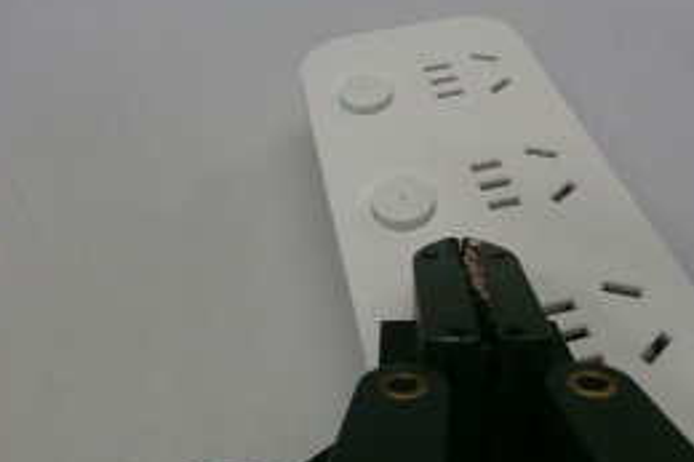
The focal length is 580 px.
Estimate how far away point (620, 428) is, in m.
0.060
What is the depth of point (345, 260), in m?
0.124
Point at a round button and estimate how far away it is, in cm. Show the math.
Location: (404, 204)
Edges: (372, 204), (433, 204)
Span in the image = 433 − 372 = 61 px
Physical span ≈ 1.4 cm
Depth = focal length × physical span ÷ span in the image = 580 × 1.4 ÷ 61 = 13.3 cm
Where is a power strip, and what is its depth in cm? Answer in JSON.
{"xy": [463, 156], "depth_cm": 14.1}
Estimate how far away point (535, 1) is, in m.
0.241
